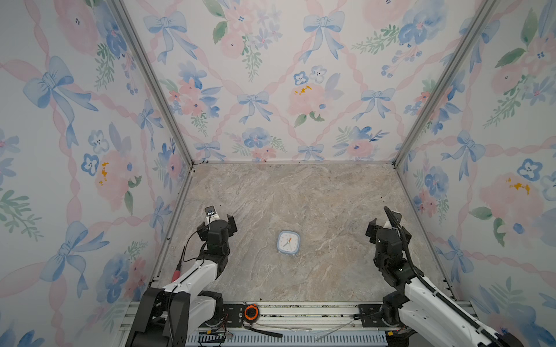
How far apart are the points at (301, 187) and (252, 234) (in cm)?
35.4
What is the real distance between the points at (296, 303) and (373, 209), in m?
0.560
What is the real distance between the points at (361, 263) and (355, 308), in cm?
17.2
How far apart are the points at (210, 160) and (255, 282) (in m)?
0.743
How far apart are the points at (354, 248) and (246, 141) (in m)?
0.753
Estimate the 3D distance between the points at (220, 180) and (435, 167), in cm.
103.4
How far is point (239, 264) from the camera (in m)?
0.876
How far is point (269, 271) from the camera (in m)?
0.860
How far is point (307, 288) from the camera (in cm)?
82.1
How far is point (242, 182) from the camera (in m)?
1.145
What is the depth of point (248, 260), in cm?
88.7
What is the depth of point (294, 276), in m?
0.847
